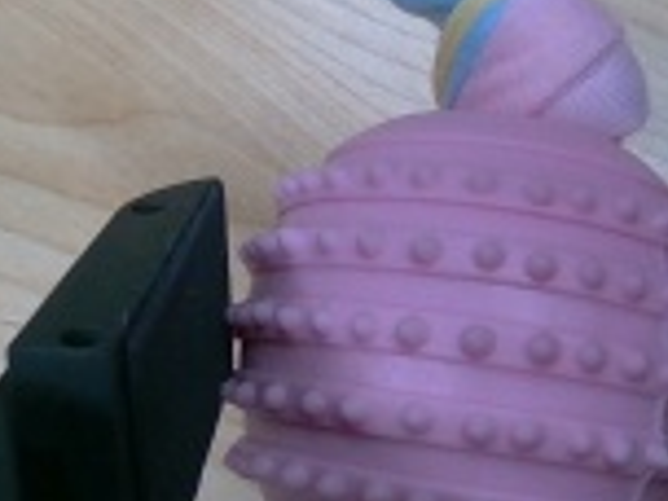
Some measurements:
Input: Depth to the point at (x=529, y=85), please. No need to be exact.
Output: Approximately 0.10 m.
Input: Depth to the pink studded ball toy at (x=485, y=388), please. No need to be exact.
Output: Approximately 0.08 m.
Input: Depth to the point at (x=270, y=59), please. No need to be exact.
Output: Approximately 0.21 m.
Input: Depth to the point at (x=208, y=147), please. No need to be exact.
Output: Approximately 0.21 m.
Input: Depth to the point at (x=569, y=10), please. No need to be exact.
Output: Approximately 0.10 m.
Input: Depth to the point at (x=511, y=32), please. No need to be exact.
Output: Approximately 0.10 m.
